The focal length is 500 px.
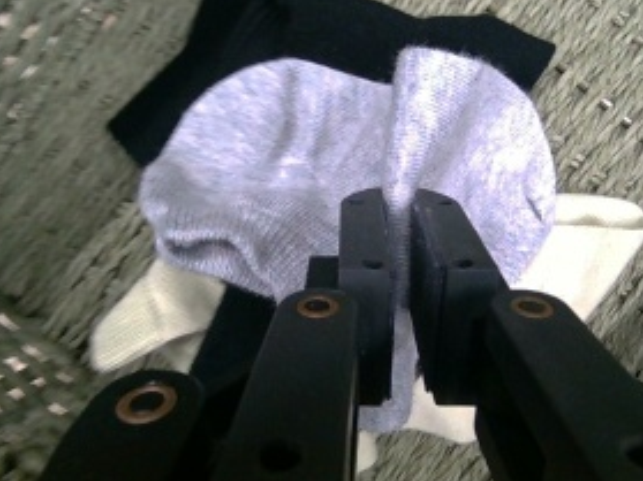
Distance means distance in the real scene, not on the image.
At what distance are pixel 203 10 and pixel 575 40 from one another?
0.128 metres

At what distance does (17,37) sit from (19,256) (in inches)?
2.88

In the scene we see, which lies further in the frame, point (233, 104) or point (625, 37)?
point (625, 37)

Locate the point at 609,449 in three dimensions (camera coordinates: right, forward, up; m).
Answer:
(0.029, 0.048, -0.021)

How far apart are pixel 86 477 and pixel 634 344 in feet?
0.608

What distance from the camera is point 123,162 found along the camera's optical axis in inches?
6.99

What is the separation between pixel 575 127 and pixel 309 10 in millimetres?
99

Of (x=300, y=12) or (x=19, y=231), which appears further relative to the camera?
(x=19, y=231)

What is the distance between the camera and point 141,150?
0.169 metres

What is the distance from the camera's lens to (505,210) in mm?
138

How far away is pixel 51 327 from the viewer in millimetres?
184

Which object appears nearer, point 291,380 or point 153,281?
point 291,380

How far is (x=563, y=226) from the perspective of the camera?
0.512 ft

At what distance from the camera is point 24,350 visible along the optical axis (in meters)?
0.166

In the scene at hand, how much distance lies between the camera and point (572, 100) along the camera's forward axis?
16.8 cm

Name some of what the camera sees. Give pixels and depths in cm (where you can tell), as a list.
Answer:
- cream sock (595, 242): 15.6 cm
- light grey sock (277, 164)
- black sock (335, 26): 14.5 cm

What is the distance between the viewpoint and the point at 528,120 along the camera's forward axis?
13.3 cm

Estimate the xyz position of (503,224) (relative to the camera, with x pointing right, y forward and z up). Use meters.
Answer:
(0.052, 0.138, 0.005)
